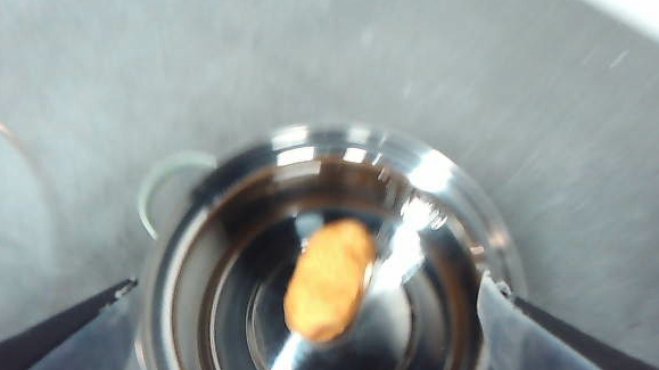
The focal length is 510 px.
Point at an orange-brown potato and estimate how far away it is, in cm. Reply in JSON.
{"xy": [324, 292], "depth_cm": 34.9}
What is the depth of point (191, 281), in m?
0.349
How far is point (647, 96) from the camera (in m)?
0.504
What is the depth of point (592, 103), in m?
0.505
